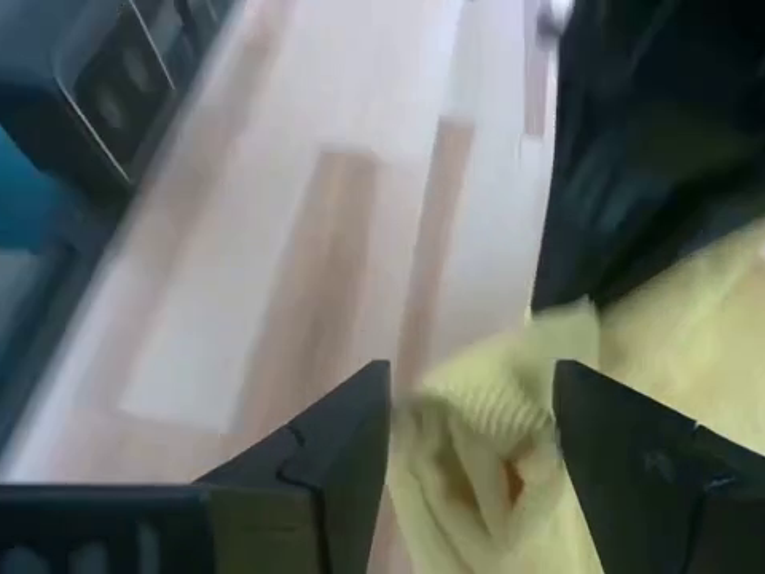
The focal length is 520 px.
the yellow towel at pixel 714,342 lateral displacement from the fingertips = Right 8.4 cm.
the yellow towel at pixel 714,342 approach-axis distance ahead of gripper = 5.5 cm.
